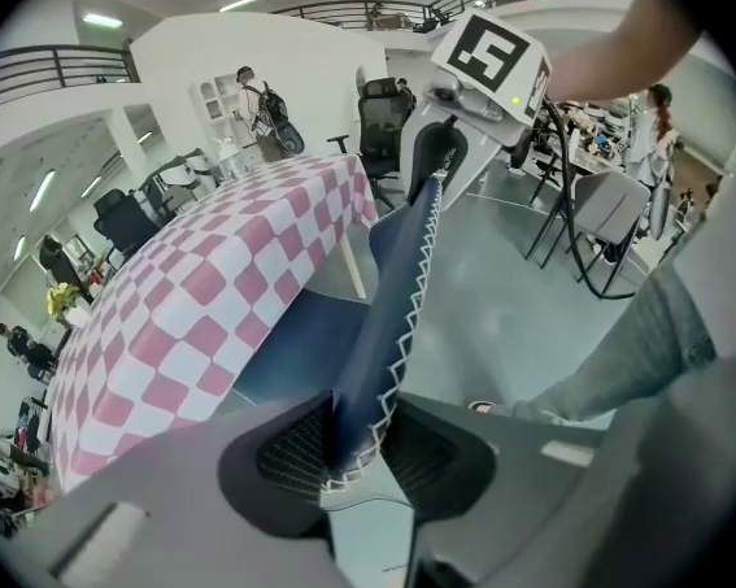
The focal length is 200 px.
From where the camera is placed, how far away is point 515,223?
4.941 feet

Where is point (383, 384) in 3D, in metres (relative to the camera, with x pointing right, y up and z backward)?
(0.007, -0.041, -0.082)

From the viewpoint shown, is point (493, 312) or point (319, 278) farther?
point (319, 278)

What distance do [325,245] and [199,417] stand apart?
0.564m

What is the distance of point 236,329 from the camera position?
1.190 feet

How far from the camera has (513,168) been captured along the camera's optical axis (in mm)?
2518

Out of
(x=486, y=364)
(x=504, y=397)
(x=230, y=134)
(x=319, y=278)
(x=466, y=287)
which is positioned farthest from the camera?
(x=230, y=134)

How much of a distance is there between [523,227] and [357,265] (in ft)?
5.001

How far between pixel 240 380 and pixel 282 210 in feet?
1.519

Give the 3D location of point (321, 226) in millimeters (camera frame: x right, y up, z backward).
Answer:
(-134, 197, -542)

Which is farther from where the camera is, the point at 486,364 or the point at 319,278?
the point at 319,278

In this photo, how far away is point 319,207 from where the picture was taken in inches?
19.91

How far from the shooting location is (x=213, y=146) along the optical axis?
6.459 feet

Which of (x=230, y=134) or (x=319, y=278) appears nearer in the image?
(x=319, y=278)

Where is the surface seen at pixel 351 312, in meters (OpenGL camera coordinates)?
(-0.050, -0.054, -0.574)

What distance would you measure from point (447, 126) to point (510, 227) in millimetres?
1805

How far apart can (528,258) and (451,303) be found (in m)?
0.802

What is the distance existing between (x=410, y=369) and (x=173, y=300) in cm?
86.8

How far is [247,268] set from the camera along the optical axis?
350 mm

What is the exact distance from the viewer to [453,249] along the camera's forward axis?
1.340 meters

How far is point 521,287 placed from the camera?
1074 millimetres

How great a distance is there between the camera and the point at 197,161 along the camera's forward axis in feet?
6.843

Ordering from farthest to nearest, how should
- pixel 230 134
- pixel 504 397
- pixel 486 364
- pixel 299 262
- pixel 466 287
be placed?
pixel 230 134 > pixel 466 287 > pixel 486 364 > pixel 504 397 > pixel 299 262
